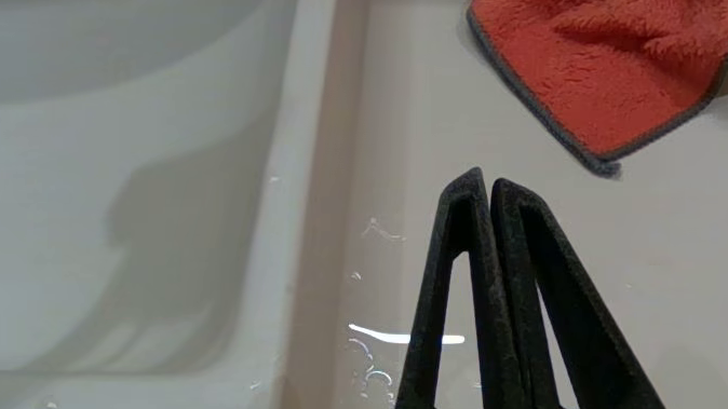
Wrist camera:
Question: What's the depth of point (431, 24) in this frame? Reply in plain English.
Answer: 335 mm or so.

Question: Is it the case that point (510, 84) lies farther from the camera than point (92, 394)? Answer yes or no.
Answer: yes

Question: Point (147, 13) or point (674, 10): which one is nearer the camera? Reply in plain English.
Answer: Closer: point (674, 10)

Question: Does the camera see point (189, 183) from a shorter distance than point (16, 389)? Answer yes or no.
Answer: no

